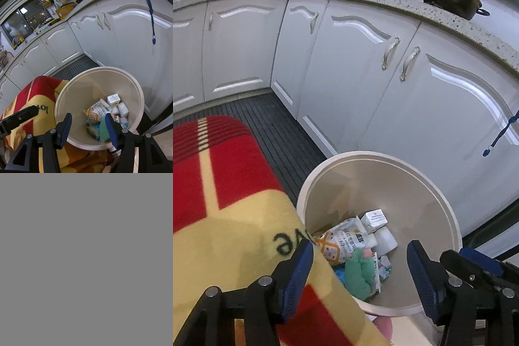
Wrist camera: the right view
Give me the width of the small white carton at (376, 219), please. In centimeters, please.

It's about 5 cm across.

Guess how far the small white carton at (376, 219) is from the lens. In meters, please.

Maybe 0.42 m.

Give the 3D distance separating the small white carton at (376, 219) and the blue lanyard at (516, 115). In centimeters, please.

roughly 36 cm

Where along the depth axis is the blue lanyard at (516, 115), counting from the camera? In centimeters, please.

The depth is 25 cm.

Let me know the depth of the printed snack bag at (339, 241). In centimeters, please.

That's 39 cm.

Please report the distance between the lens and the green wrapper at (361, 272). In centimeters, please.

Roughly 39 cm.

